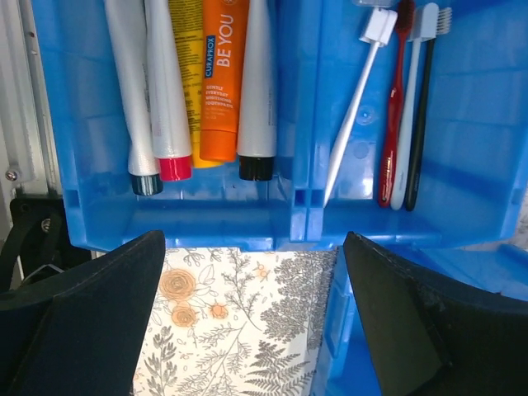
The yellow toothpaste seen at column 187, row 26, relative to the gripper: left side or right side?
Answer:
left
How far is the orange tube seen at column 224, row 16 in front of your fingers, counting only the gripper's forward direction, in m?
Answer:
0.176
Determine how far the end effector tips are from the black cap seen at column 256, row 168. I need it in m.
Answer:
0.106
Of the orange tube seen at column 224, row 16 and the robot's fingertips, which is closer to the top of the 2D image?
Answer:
The orange tube seen at column 224, row 16
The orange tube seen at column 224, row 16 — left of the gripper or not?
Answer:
Yes
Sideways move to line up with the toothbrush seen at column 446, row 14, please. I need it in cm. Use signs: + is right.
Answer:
15.6
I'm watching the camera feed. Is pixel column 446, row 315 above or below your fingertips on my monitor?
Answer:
Below
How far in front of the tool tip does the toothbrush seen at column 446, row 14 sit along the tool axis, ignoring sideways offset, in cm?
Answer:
20.6
